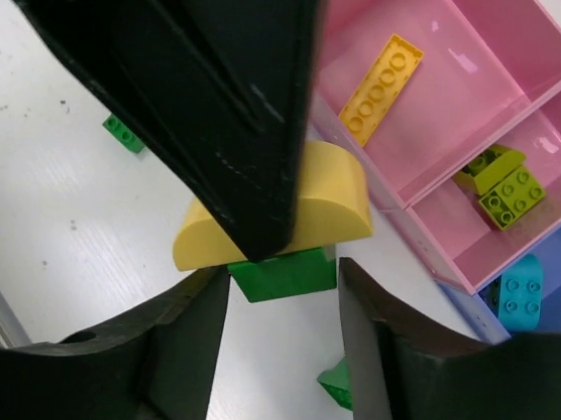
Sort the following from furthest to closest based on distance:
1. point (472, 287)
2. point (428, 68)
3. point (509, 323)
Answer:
1. point (428, 68)
2. point (509, 323)
3. point (472, 287)

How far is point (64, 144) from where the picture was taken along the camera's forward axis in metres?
0.346

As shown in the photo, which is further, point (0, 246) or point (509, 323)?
point (0, 246)

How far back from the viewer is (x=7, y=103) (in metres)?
0.349

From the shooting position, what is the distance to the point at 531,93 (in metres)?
0.310

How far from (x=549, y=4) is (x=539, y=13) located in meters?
0.094

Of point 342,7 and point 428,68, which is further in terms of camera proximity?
point 428,68

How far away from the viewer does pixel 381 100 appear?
329 millimetres

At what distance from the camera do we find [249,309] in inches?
13.26

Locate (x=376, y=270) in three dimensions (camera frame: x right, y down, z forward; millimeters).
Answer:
(82, 52, 335)

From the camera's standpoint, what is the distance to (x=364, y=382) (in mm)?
87

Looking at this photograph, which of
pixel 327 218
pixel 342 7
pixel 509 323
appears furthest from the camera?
pixel 342 7

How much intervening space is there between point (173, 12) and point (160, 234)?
283 mm

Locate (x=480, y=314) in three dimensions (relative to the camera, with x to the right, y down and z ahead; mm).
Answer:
(144, 75, 275)

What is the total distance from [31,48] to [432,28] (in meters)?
0.347

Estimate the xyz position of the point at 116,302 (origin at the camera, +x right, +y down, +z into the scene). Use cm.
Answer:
(-13.9, 7.9, 34.0)

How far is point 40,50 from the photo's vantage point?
35.0cm

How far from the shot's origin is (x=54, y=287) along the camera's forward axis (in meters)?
0.343

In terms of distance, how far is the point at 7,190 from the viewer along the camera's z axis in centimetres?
34.7

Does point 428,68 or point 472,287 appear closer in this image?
point 472,287

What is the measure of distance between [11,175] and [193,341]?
1.077 feet

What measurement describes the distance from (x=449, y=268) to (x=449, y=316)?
0.294ft
